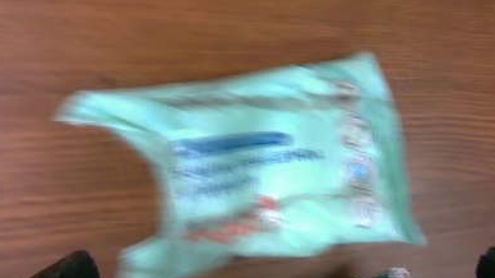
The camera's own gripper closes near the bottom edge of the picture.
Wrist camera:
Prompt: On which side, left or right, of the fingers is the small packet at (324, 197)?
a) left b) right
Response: b

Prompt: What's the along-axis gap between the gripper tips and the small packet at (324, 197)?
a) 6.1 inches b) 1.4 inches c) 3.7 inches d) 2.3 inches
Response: d

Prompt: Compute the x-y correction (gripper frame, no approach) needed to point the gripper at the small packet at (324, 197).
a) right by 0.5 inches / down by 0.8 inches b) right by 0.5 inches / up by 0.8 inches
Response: a

